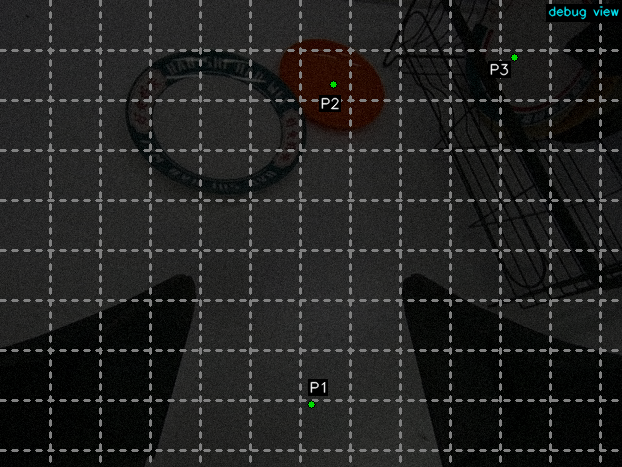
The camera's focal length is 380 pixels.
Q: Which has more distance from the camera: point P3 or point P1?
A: Between point P1 and point P3, the object deeper in the scene is point P3.
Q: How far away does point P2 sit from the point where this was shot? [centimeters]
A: In this image, the depth of point P2 is roughly 52.5cm.
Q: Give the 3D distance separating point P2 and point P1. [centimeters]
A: Going straight from point P2 to point P1 covers 40.7cm.
